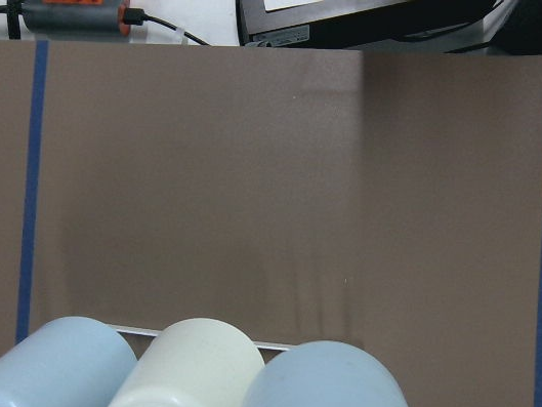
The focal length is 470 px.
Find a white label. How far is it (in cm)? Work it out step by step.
Location: (293, 35)
Edge pixels: (264, 40), (308, 32)
Size in pixels = √((308 − 264)² + (40 − 32)²) = 45 px
Real size ≈ 4.0 cm
Depth = focal length × real size / size in pixels = 470 × 4.0 / 45 = 41.8 cm
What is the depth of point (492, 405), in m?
0.36
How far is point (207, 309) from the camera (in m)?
0.36
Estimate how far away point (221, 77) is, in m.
0.37
